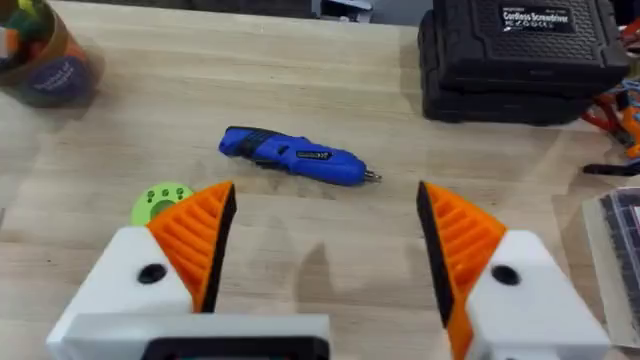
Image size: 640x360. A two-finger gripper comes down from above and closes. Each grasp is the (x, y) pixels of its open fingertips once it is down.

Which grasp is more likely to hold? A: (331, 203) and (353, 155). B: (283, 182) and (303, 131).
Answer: B

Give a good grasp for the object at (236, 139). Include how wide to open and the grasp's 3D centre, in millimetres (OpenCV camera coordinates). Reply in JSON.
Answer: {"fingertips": [[286, 180], [301, 134]], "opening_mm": 73, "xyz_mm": [-42, -26, 516]}

